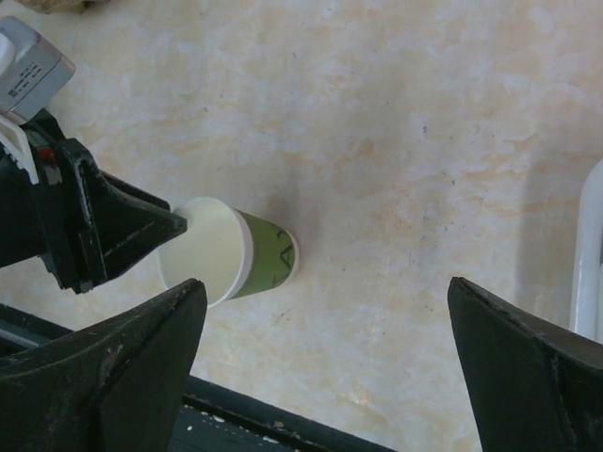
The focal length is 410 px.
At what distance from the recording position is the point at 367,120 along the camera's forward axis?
39.3 centimetres

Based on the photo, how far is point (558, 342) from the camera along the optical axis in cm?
8.2

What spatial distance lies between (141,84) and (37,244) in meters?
0.302

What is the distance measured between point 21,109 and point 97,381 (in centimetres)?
19.1

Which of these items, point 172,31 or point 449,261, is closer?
point 449,261

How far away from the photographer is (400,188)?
0.380 meters

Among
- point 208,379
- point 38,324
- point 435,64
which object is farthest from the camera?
point 38,324

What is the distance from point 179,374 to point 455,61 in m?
0.356

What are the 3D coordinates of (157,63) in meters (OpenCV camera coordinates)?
(-0.165, -0.189, 0.489)

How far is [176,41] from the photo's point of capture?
0.479m

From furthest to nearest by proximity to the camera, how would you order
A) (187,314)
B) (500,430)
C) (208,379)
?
(208,379), (187,314), (500,430)

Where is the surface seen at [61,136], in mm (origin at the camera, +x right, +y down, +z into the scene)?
(-153, -58, 275)

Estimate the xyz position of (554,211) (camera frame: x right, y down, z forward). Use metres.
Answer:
(0.217, -0.013, 0.329)

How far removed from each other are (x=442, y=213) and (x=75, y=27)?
50.6 cm

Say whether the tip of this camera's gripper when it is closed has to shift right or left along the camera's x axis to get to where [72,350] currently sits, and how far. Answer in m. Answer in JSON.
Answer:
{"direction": "left", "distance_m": 0.055}

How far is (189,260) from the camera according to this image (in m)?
0.339

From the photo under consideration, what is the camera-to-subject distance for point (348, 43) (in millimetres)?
402

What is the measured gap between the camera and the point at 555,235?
1.079ft

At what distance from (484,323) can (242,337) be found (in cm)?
36.2

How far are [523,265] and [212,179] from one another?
325 mm

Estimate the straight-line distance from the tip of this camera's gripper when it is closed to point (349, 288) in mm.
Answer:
255

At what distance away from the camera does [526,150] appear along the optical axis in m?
0.339

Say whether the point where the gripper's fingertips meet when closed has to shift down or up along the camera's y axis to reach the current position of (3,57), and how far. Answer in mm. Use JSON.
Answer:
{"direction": "up", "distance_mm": 99}

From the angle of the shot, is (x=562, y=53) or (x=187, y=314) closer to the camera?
(x=187, y=314)

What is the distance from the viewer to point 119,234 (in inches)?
11.48

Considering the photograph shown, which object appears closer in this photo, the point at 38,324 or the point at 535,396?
the point at 535,396

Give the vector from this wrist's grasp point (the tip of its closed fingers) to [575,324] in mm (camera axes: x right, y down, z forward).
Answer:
(159, 39, 86)
